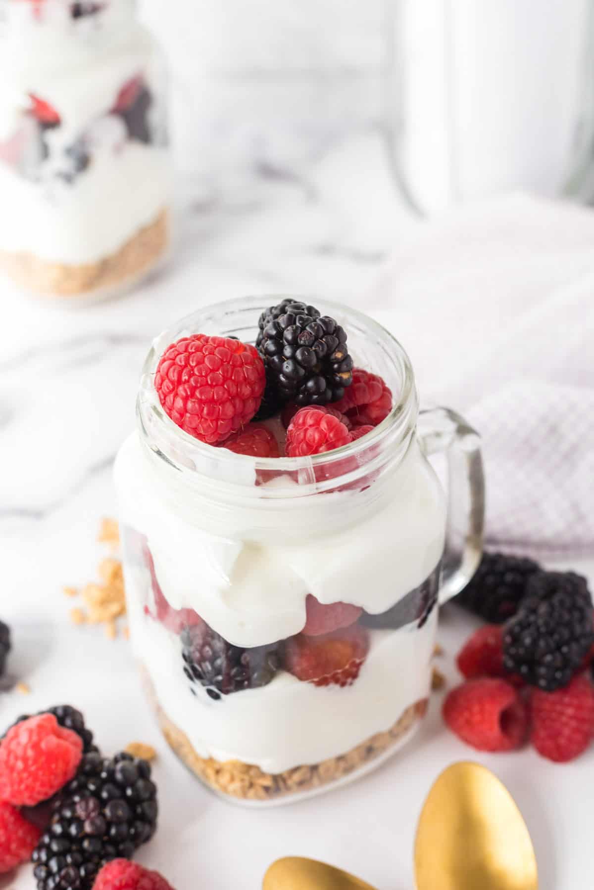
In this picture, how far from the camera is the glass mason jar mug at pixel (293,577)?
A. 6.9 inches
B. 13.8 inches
B
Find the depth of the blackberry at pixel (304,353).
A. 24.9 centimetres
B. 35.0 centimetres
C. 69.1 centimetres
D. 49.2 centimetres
B
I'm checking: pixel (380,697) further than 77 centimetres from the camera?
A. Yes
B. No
B
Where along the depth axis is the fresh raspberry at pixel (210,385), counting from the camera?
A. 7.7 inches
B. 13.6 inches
B
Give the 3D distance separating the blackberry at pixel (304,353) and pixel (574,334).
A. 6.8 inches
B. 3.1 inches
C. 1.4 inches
A
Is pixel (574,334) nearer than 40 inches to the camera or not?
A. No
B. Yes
B
